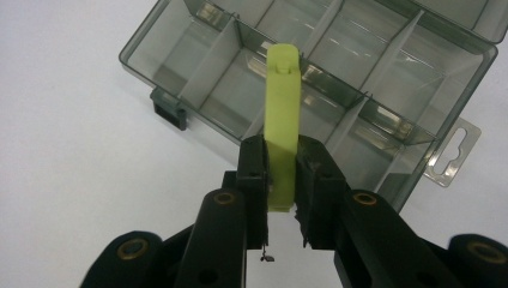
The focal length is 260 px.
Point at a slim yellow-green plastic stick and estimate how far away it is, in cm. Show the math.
Location: (283, 59)
Endpoints: (282, 45), (282, 211)
Span in the image = 211 - 45 = 166 px
Actual span ≈ 5.7 cm
Depth = focal length * actual span / span in the image = 260 * 5.7 / 166 = 8.9 cm
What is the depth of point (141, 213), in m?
0.198
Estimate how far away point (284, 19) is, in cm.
20.4
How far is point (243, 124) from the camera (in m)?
0.199
